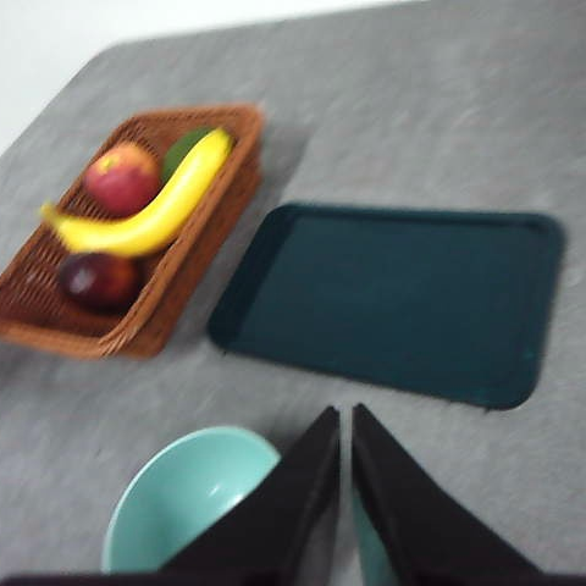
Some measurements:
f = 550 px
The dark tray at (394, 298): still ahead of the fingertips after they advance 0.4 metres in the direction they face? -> No.
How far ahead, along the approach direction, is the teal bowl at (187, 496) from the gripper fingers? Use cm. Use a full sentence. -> The forward offset of the teal bowl at (187, 496) from the gripper's fingertips along the approach axis is 18.9 centimetres.
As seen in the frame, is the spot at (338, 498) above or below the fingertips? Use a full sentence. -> In the frame, the spot at (338, 498) is below the fingertips.
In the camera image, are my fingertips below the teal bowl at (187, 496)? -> No.
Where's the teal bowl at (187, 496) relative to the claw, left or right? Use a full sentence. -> Relative to the gripper, the teal bowl at (187, 496) is on the left.
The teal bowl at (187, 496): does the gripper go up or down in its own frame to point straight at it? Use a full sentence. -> In the gripper frame, the vertical direction toward the teal bowl at (187, 496) is down.
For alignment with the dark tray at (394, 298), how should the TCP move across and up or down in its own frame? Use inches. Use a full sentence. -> To line the gripper up with the dark tray at (394, 298) in its own frame, it should move 1.6 inches to the right and 3.5 inches down.
